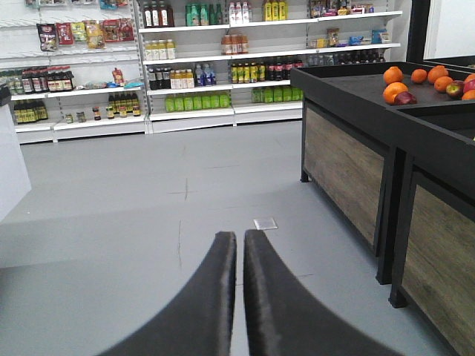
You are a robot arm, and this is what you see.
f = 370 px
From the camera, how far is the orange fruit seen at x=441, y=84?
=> 1739mm
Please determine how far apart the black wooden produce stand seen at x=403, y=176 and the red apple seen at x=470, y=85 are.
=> 572mm
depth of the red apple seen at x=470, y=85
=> 1538mm
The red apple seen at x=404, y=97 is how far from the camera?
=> 1441mm
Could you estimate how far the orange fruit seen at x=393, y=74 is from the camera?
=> 1889mm
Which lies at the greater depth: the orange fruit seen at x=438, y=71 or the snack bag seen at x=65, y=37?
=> the snack bag
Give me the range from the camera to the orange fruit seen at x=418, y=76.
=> 1984mm
